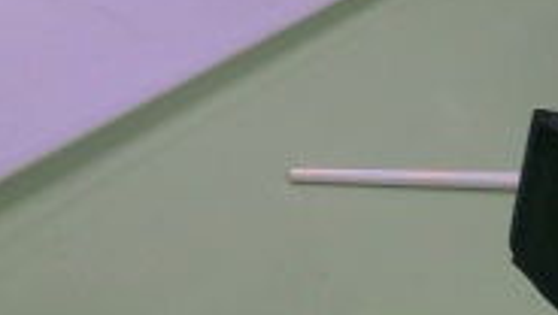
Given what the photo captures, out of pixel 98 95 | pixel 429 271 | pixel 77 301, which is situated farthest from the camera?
pixel 98 95

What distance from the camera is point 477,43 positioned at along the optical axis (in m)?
0.314

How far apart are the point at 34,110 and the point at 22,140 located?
2.1 centimetres

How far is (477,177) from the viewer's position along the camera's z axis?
23.8 cm

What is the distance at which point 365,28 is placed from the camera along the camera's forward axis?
319 millimetres

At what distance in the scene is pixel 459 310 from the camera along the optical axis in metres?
0.194

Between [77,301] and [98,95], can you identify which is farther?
[98,95]

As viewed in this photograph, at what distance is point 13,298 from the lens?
0.180 metres

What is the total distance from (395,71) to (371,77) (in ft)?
0.041

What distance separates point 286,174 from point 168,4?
0.143 metres

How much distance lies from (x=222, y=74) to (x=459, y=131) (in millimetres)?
92

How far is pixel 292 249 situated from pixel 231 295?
26mm

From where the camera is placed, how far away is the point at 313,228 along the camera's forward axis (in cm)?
21.3

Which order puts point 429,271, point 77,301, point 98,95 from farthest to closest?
point 98,95, point 429,271, point 77,301

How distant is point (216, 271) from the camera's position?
19.6cm

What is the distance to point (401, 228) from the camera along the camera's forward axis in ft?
0.711

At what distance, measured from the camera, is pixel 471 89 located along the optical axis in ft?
0.929

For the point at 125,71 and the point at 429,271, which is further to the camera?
the point at 125,71

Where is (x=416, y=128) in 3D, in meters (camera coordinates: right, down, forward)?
(0.050, -0.011, 0.259)

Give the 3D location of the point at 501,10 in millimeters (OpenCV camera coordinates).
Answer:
(106, -72, 340)

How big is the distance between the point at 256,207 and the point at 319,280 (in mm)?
34

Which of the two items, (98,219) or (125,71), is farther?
(125,71)

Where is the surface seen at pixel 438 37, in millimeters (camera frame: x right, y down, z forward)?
(71, -55, 315)
